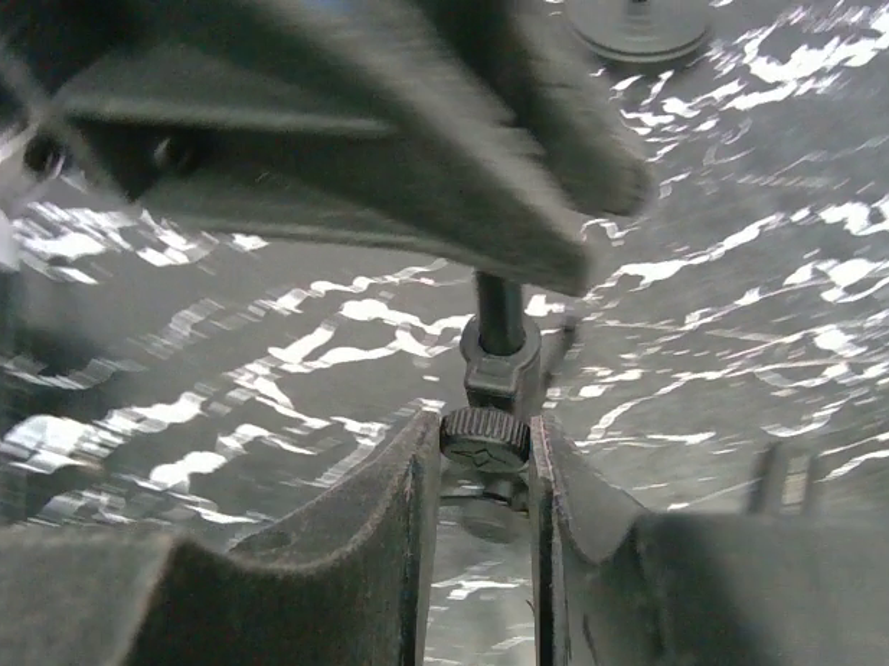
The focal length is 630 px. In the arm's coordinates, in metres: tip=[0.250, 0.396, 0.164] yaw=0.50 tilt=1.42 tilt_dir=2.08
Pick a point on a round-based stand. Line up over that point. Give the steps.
Round-based stand: at (641, 32)
Going straight down, the gripper lands at: (485, 426)
Gap right in the picture: about 0.092 m
Gap up in the picture: about 0.353 m
Picture right, in the arm's axes = (cos(yaw), sin(yaw)) = (cos(0.50), sin(0.50)) = (0.878, 0.479)
Picture up, in the arm's axes = (-sin(yaw), cos(yaw)) = (-0.479, 0.878)
Move = gap right * picture right + gap up * picture up = 0.092 * (0.878, 0.479) + 0.353 * (-0.479, 0.878) = (-0.088, 0.354) m
New position = tip + move = (0.250, 0.396) + (-0.088, 0.354) = (0.162, 0.750) m
Length of the move = sqrt((-0.088)^2 + 0.354^2) = 0.365 m
Lined up to begin with (within 0.02 m)? 0.365 >= 0.02, so no
